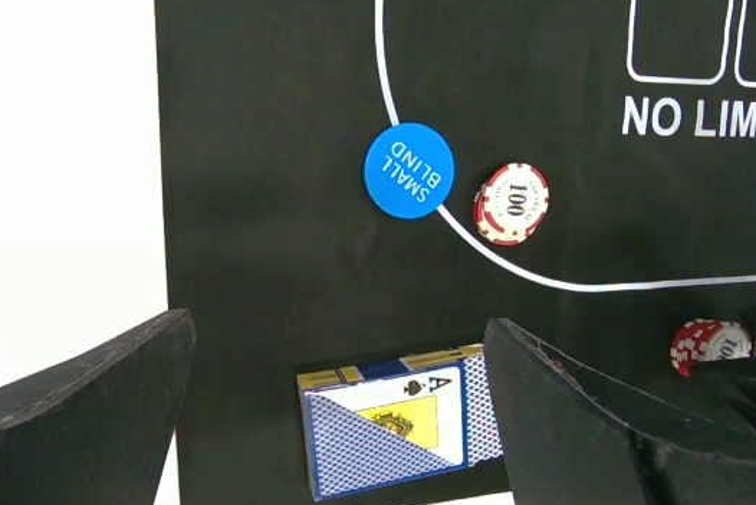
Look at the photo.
Prompt: Which lies at a smaller distance from the gripper's fingertips, the single red chip at [512, 205] or the blue SMALL BLIND disc at [408, 170]?
Response: The blue SMALL BLIND disc

Prompt: Can you tell me whether the blue card deck at [394, 422] is within 20 inches of the gripper's fingertips in a straight line?
Response: Yep

